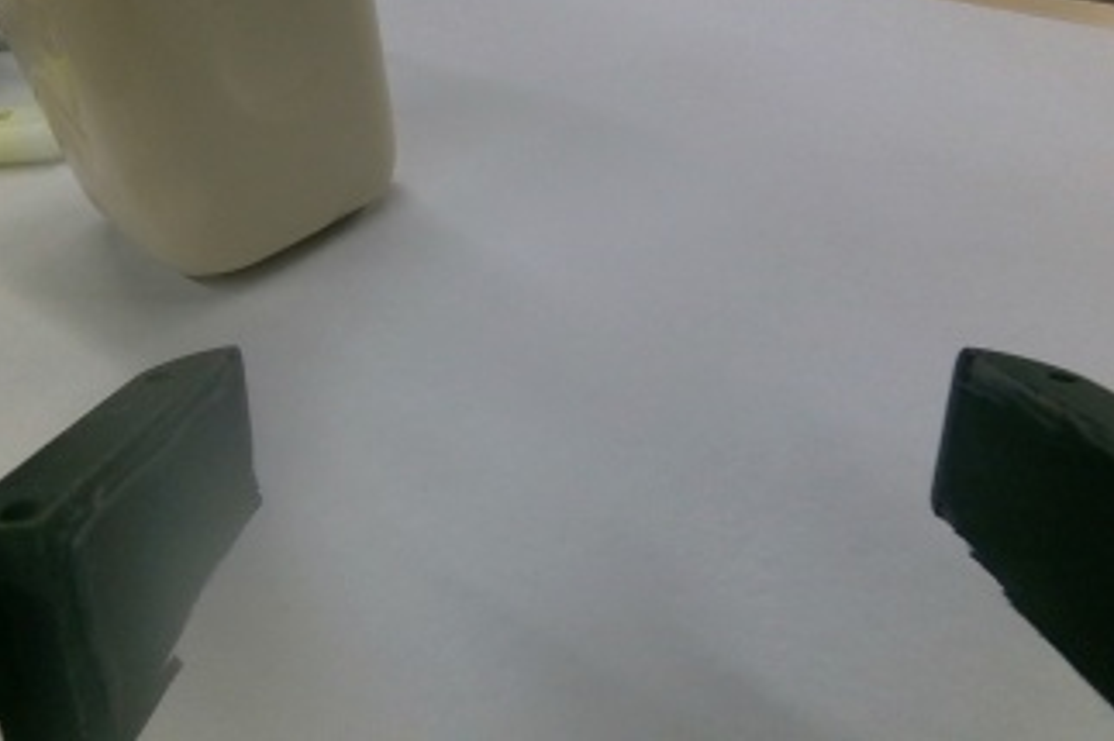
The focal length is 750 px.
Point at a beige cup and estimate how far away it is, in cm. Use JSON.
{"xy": [191, 22], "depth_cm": 16.7}
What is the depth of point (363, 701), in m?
0.13
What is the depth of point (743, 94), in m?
0.29
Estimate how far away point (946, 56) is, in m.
0.31
